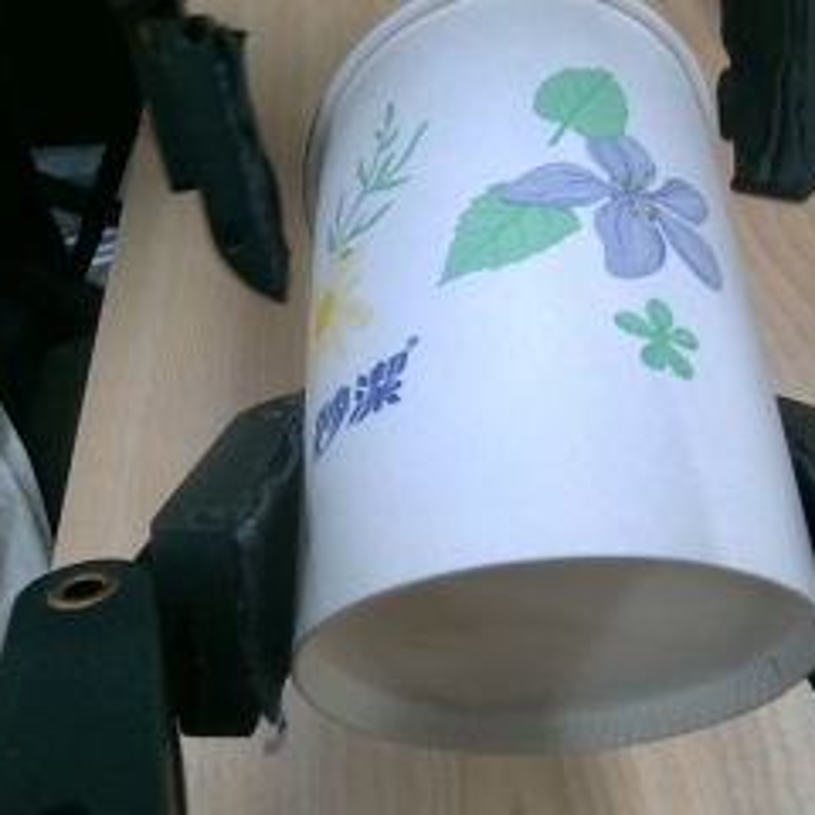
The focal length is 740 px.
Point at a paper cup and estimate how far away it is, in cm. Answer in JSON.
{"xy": [562, 599], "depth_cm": 6.1}
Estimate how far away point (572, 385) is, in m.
0.061
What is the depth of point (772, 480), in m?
0.066
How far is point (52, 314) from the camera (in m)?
0.360
